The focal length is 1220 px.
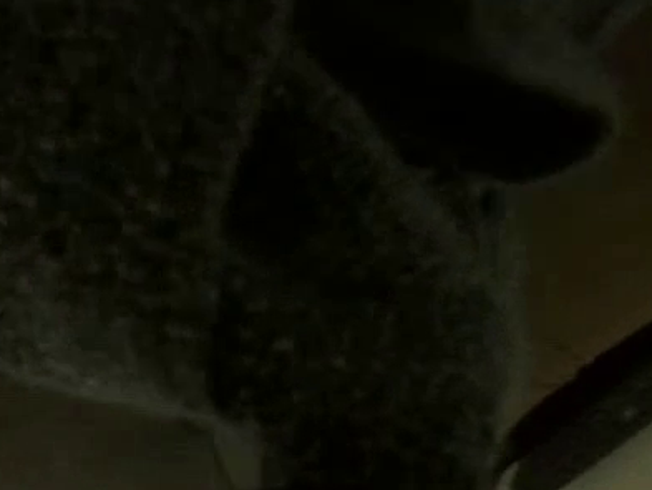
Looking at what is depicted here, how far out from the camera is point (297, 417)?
0.140 m

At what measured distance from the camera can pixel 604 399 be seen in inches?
23.45

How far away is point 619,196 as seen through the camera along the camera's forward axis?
0.556m

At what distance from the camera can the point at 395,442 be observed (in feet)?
0.457

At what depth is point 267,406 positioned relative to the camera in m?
0.141

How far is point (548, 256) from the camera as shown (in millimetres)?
562

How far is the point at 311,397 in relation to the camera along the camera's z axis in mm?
140

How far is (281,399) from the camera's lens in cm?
14.0

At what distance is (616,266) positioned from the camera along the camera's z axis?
22.11 inches
